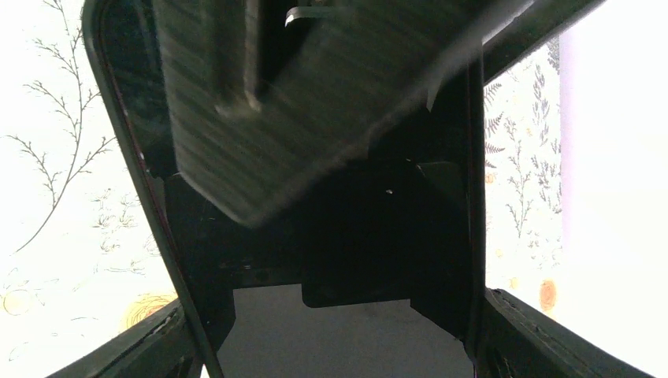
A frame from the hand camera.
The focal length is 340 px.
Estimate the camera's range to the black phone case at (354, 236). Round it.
Somewhere near 8cm.
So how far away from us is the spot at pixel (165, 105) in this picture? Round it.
It's 7cm away.
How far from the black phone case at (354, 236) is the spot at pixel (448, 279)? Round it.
~3cm
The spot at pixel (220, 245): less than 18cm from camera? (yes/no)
yes
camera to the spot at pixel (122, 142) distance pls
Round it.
I'd estimate 7cm.
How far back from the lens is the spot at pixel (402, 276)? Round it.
About 8cm.
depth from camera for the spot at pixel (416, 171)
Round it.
8cm.
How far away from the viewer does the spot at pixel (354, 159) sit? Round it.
Depth: 7cm.
